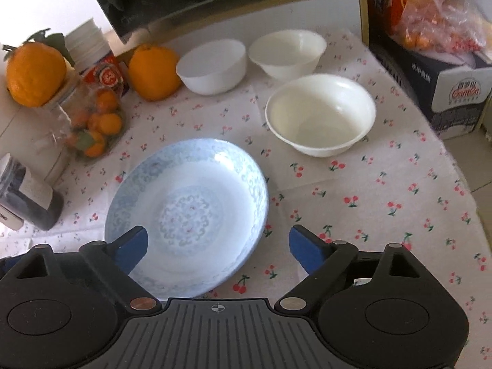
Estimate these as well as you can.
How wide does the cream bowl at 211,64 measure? 9.7 cm
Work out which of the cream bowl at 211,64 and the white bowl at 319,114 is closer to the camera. The white bowl
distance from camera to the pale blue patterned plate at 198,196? 27.1 cm
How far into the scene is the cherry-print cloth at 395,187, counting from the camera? 20.3 cm
